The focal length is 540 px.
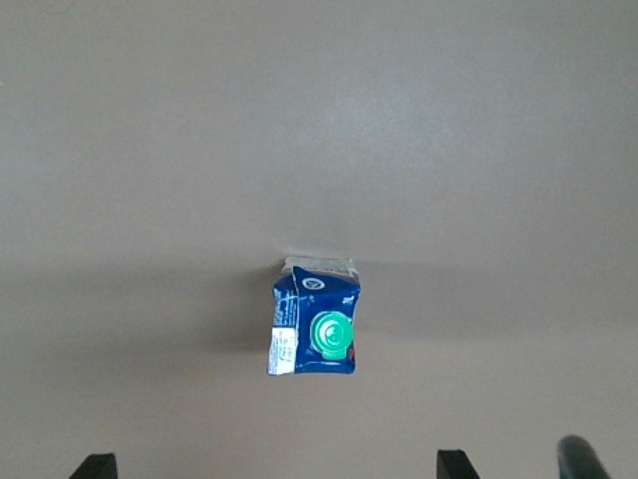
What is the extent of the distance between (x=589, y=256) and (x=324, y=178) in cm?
31.1

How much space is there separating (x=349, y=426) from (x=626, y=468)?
0.339 m

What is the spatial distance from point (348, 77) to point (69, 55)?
0.969 feet

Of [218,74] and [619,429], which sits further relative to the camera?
[619,429]

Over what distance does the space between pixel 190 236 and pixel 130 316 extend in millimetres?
115

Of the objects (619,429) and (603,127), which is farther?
(619,429)

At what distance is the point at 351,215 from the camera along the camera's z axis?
59.7cm

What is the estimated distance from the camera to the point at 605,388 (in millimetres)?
625

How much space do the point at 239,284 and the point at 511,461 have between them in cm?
38.5

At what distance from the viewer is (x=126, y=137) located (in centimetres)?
58.2

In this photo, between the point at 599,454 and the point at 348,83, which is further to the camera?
the point at 599,454

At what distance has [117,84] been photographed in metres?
0.576

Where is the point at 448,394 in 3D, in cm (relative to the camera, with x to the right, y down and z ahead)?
(15.1, 18.0, 62.2)

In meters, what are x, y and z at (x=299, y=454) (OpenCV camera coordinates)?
(-0.023, 0.254, 0.625)

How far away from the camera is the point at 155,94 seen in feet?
1.896

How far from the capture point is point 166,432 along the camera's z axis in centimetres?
61.8

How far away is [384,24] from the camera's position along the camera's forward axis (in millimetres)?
576

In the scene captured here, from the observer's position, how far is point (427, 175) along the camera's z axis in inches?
23.37

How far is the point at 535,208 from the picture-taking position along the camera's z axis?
1.970 ft

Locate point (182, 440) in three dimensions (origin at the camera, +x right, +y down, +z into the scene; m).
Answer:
(-0.160, 0.236, 0.620)

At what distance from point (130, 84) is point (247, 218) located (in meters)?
0.188
